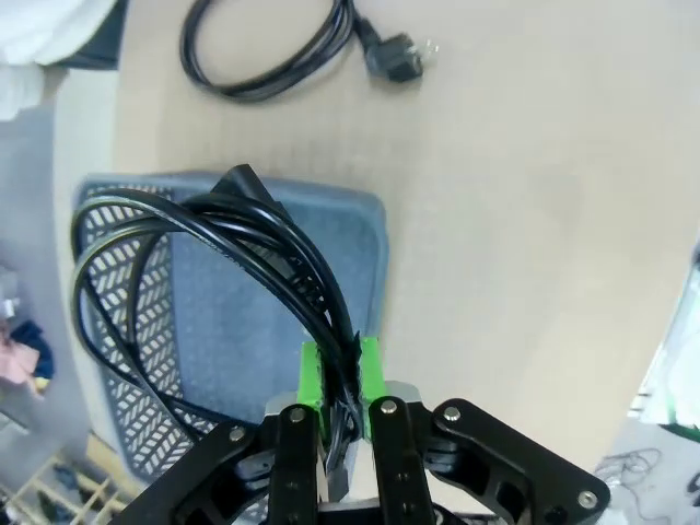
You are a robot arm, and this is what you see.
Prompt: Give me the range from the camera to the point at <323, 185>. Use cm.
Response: Approximately 32.7cm.

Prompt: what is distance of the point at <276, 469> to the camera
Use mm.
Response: Approximately 82mm.

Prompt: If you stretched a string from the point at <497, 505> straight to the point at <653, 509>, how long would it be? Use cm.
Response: Approximately 244.8cm.

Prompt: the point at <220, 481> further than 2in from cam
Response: Yes.

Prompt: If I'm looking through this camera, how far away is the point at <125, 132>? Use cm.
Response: Approximately 34.3cm.

